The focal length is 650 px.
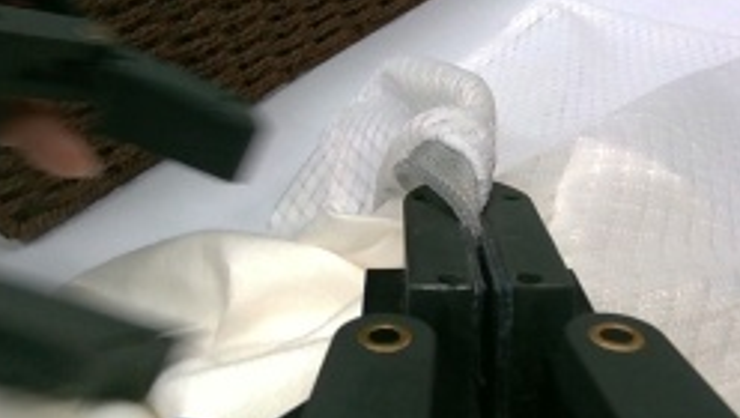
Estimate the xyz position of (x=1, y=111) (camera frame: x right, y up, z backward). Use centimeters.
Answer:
(-9.3, 2.5, -16.8)

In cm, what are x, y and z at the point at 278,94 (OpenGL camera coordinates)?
(-4.9, 6.3, -35.7)

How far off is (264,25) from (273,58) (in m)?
0.019

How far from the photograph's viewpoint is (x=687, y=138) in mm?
275

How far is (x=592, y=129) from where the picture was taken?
0.290 meters

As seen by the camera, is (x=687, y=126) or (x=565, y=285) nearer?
(x=565, y=285)

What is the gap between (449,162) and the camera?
10.7 cm

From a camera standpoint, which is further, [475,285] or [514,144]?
[514,144]

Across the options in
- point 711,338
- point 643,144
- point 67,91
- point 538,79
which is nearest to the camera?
point 67,91

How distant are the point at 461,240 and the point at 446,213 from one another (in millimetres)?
10

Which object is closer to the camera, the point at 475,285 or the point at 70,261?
the point at 475,285

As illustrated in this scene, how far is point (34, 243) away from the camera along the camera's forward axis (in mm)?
293

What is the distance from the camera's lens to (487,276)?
0.277ft

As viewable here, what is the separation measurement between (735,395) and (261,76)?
0.261 metres

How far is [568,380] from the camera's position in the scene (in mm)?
68

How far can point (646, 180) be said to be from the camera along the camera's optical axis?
0.853ft

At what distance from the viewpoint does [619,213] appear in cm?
24.8

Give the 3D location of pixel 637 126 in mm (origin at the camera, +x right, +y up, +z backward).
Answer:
(121, 37, -286)

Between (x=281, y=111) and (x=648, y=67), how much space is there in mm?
191

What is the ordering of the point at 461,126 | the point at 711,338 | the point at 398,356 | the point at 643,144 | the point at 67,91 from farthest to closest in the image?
the point at 643,144 → the point at 711,338 → the point at 67,91 → the point at 461,126 → the point at 398,356

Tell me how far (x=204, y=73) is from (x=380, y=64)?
0.324 feet

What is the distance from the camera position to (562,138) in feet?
0.944

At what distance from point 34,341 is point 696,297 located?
0.195 metres
